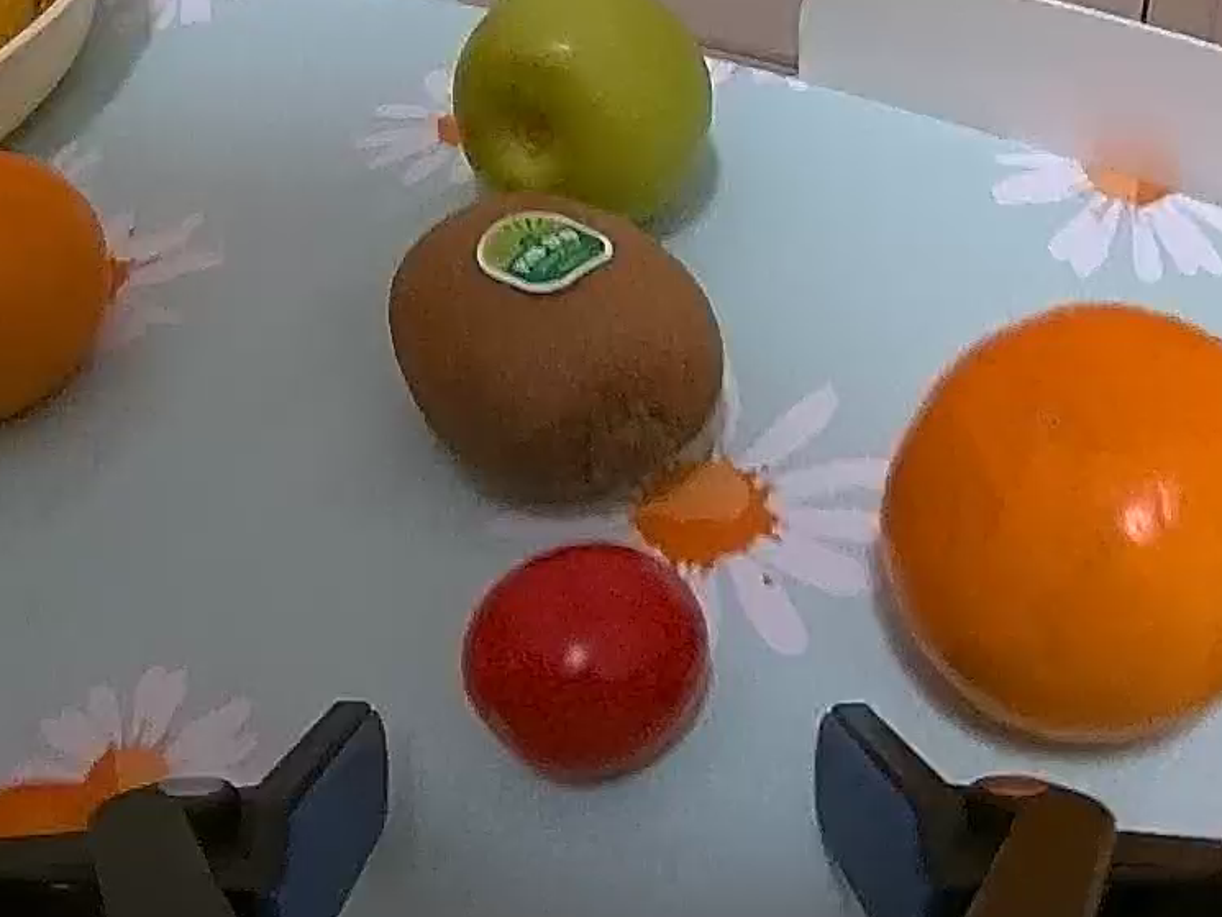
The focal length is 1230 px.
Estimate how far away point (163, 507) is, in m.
0.210
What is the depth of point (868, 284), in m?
0.234
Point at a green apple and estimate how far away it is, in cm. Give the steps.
Location: (579, 77)
Opposite edges: (459, 59), (709, 115)
Size in the image = √((709 - 459)² + (115 - 59)²) = 256 px
Real size ≈ 5.0 cm
Distance from the camera = focal length · real size / size in the image = 1230 · 5.0 / 256 = 24.0 cm
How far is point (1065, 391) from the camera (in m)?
0.147
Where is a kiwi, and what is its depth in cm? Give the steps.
Location: (561, 397)
Opposite edges: (425, 421), (685, 267)
Size in the image = √((685 - 425)² + (421 - 267)²) = 302 px
Real size ≈ 4.8 cm
Distance from the camera = focal length · real size / size in the image = 1230 · 4.8 / 302 = 19.5 cm
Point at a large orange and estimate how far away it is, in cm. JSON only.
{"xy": [1099, 492], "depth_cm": 13.8}
